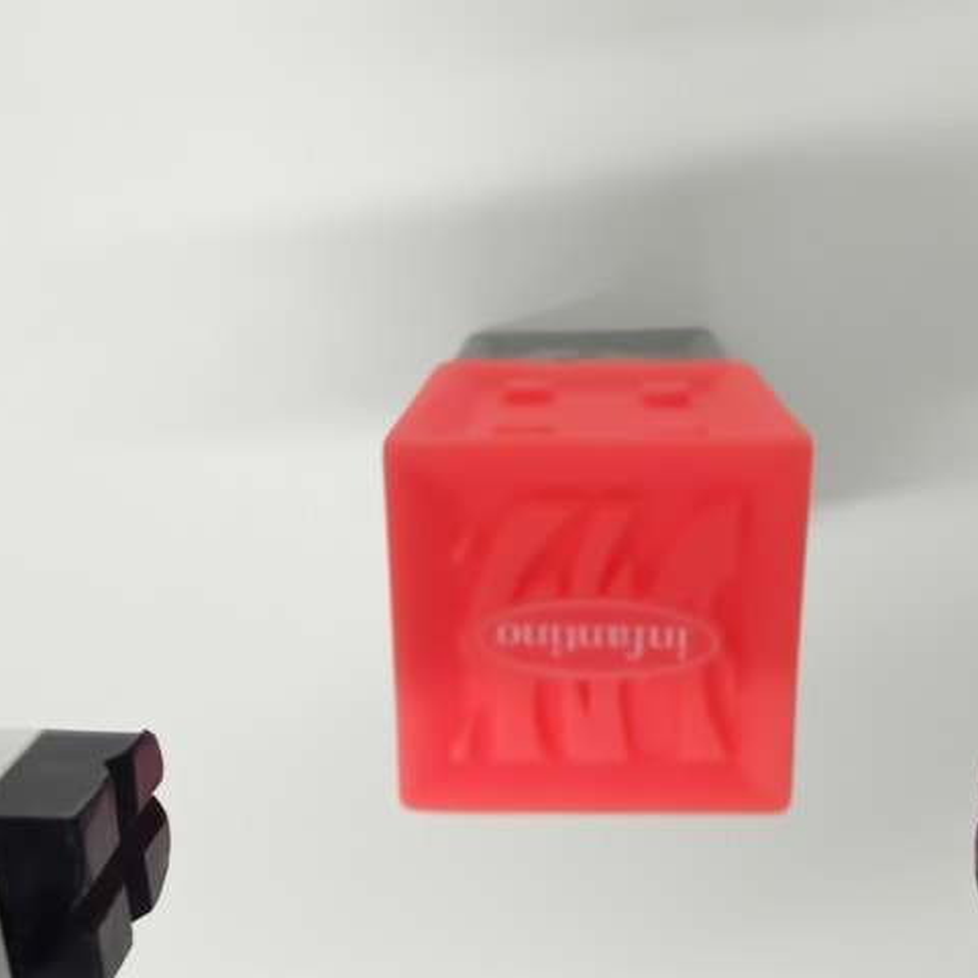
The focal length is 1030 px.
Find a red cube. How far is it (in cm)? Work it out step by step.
Position in the image: (600, 510)
Edge pixels: (392, 570), (801, 570)
Size in pixels = 801 - 392 = 409 px
Real size ≈ 5.3 cm
Distance = focal length * real size / size in pixels = 1030 * 5.3 / 409 = 13.3 cm
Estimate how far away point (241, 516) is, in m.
0.245
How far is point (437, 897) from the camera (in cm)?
27.5
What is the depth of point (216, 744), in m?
0.263
